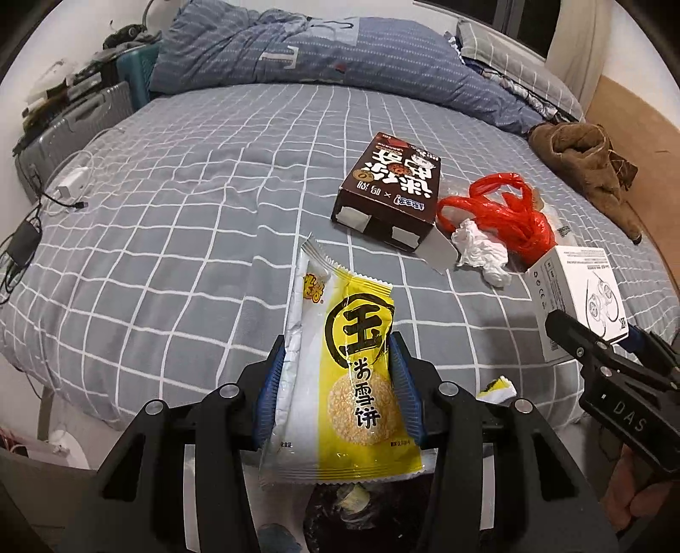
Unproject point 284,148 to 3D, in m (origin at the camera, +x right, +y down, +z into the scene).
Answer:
(-0.079, -0.195, 0.348)

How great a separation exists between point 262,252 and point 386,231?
0.11 m

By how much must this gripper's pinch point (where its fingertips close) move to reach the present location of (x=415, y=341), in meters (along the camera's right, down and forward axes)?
(0.059, 0.012, 0.058)

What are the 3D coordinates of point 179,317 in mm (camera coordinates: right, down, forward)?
(-125, 30, 179)

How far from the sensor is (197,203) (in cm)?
25.3

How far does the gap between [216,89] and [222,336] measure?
0.89 meters

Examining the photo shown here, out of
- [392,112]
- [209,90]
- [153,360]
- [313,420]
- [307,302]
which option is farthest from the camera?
[209,90]

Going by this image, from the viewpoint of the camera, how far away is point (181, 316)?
17.9 centimetres

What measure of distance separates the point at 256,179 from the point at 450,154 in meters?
0.36

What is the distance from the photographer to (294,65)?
0.63 m

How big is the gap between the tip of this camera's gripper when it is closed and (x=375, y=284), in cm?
3.9

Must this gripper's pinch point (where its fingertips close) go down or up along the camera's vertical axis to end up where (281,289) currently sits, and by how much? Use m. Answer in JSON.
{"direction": "up", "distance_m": 0.027}

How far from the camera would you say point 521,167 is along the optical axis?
488mm

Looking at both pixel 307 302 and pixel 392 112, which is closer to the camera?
pixel 307 302

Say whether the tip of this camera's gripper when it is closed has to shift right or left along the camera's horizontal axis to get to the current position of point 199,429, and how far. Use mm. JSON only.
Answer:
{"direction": "left", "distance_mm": 38}

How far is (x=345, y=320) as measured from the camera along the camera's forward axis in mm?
126

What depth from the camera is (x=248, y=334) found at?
0.571 ft

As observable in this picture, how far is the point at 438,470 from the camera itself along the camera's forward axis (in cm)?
4.9

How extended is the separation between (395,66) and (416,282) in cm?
78.9

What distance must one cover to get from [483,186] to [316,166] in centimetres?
20.9

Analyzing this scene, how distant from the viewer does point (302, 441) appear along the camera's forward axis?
0.301 feet

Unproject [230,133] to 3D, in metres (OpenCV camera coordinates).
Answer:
(-0.193, -0.262, 0.388)

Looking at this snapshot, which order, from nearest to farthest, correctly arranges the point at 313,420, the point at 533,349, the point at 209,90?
the point at 313,420
the point at 533,349
the point at 209,90

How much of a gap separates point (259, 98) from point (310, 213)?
553 mm

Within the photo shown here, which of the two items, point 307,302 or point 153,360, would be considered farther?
point 153,360

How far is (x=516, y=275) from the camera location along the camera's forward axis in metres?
0.24

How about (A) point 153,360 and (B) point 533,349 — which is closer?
(A) point 153,360
